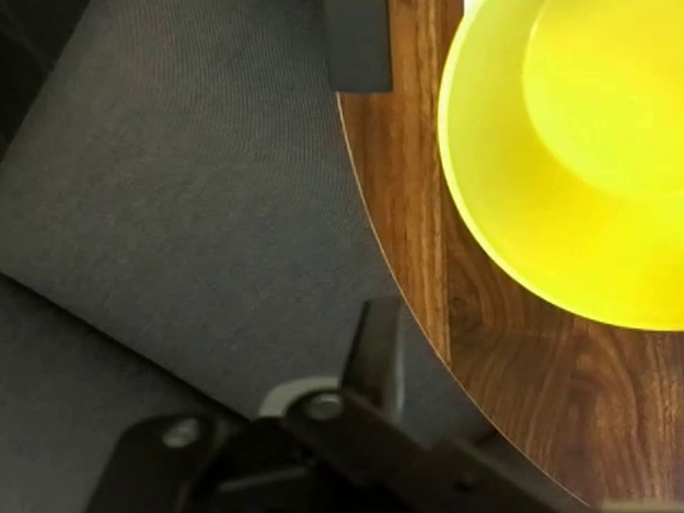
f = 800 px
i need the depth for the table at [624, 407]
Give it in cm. 42.5 cm
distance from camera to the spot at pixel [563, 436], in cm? 44.6 cm
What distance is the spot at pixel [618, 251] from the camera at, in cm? 33.2 cm
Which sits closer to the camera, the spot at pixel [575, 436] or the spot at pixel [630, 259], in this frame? the spot at pixel [630, 259]
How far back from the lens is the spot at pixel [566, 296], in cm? 31.0 cm
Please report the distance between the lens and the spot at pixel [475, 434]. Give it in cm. 134.8 cm
